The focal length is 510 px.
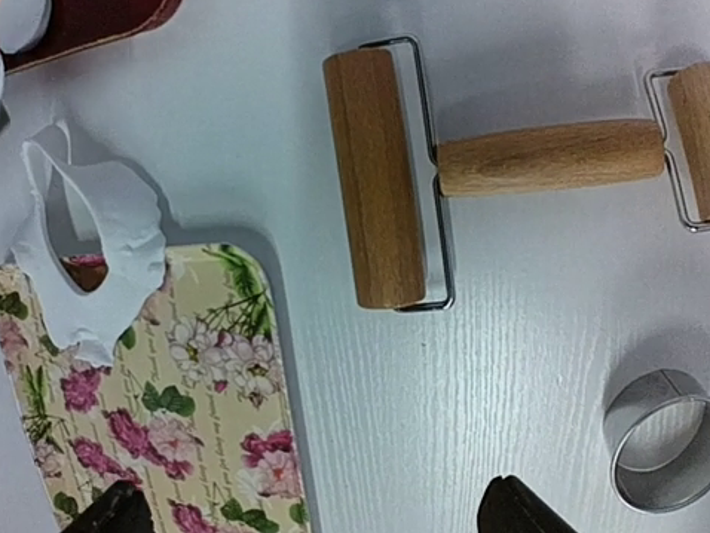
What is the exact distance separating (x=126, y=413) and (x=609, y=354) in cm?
26.9

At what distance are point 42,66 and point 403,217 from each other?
0.798 feet

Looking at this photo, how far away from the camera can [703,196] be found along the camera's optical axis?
0.528ft

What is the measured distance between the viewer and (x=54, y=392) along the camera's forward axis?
30.0 cm

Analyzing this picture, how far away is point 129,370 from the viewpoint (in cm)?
27.5

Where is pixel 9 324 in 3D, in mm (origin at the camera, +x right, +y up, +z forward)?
(-234, -42, 292)

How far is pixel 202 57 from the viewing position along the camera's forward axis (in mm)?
234

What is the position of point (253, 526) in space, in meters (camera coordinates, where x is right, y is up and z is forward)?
(-0.059, -0.157, 0.277)

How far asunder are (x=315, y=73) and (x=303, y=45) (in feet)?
0.05

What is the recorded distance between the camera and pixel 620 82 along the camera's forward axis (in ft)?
0.63

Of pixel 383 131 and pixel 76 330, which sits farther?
pixel 76 330

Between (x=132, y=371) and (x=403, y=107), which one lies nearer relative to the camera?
(x=403, y=107)

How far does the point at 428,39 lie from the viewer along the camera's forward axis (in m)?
0.21

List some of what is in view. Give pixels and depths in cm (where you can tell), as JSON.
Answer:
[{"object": "small shiny metal ring", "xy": [670, 438]}, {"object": "wooden double-ended roller", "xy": [548, 156], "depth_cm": 17.9}]

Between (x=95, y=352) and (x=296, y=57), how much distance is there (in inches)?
7.94

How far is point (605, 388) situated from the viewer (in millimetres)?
218

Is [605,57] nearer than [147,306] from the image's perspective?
Yes

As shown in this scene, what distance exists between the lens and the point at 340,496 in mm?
262
